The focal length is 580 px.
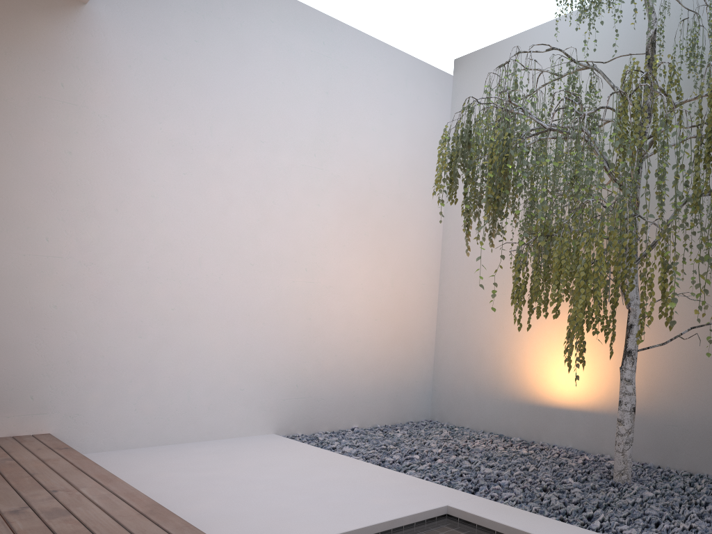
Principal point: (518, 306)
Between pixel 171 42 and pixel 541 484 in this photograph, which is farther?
pixel 171 42

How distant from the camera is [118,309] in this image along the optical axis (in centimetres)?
352

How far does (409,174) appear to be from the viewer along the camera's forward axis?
515 cm

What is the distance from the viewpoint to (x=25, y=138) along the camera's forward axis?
3180mm

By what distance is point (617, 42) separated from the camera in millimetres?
4318

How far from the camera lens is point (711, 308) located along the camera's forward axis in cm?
370

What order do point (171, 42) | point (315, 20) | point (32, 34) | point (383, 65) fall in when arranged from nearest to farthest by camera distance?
point (32, 34)
point (171, 42)
point (315, 20)
point (383, 65)

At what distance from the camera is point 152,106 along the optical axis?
3638mm

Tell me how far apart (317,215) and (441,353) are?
165 centimetres

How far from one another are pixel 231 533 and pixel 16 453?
55.8 inches

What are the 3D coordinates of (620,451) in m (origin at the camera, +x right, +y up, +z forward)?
(0.59, -0.84, 3.37)

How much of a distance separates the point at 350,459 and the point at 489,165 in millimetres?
1954

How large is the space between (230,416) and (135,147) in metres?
1.83

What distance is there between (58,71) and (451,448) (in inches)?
129

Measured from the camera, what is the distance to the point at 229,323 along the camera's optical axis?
13.2ft

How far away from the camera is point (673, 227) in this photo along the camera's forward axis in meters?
2.52

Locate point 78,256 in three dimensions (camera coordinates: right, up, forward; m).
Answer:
(-2.55, 0.29, 3.37)

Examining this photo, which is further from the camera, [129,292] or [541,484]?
[129,292]

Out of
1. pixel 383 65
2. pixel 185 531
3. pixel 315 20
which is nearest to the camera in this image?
pixel 185 531

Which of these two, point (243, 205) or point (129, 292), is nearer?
point (129, 292)

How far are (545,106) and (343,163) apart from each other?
1938 mm

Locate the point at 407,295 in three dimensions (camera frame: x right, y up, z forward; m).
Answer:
(-1.00, 0.10, 5.15)

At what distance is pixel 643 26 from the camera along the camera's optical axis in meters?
4.18
